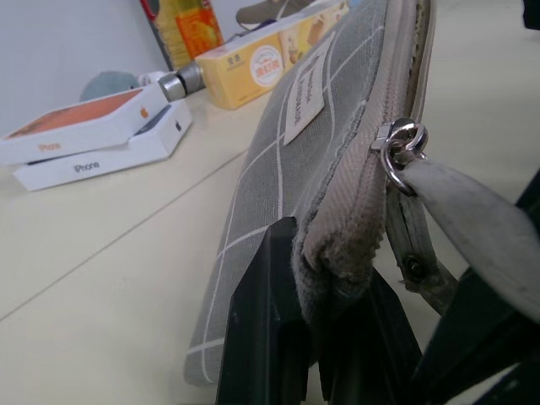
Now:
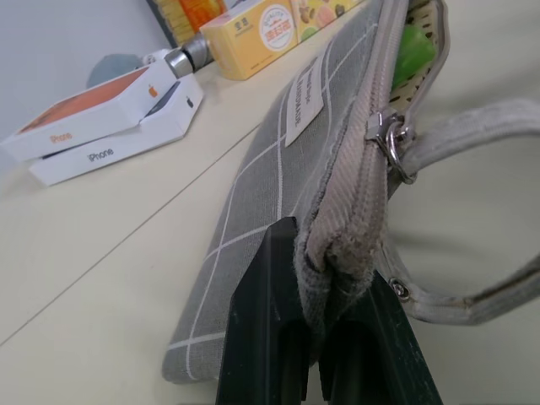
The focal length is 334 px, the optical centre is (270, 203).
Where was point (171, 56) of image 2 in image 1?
[166, 80]
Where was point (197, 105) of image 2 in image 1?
[184, 129]
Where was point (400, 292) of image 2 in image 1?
on the gripper
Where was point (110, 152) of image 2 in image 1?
[97, 165]
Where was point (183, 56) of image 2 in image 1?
[177, 81]
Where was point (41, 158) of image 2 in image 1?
[27, 164]
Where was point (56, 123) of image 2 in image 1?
[47, 133]
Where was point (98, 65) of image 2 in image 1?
[94, 80]
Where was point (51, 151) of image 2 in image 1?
[37, 158]
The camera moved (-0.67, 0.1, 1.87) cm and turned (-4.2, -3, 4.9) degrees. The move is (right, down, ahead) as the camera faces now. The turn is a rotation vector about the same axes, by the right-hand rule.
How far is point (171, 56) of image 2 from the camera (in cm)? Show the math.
Same point in image 1: (166, 80)
Lens distortion: small
Without the rotation = (166, 80) rotated by (4.2, 3, -4.9) degrees = (171, 62)
Disparity in y = 62 - 56 = 6 px, too small to triangulate
Depth ~ 44.8 cm
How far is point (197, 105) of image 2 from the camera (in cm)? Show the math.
Same point in image 1: (184, 129)
Lens distortion: small
Without the rotation = (184, 129) rotated by (4.2, 3, -4.9) degrees = (194, 111)
Disparity in y = 111 - 105 = 6 px, too small to triangulate
Depth ~ 35.4 cm
